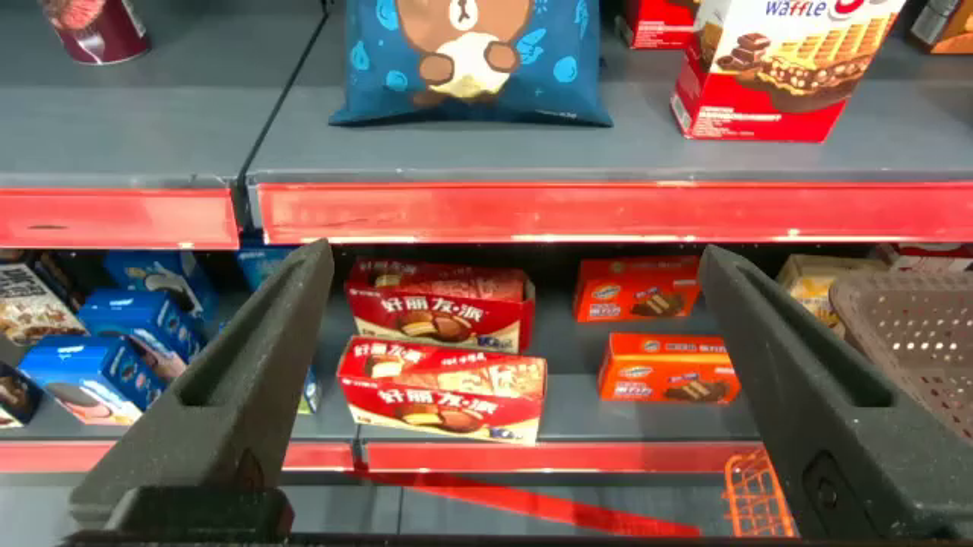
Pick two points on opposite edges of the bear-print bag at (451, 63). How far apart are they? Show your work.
Actual span ≈ 17.2 cm
Edge pixels: (345, 63), (598, 63)
Span in the image = 598 - 345 = 253 px
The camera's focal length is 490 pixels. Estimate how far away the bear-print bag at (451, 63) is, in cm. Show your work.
Distance from the camera = focal length × actual span / span in the image = 490 × 17.2 / 253 = 33.3 cm
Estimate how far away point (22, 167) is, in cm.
31.9
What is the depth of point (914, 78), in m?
0.41
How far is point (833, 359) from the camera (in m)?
0.09
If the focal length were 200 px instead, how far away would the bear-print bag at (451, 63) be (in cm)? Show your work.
Distance from the camera = focal length × actual span / span in the image = 200 × 17.2 / 253 = 13.6 cm
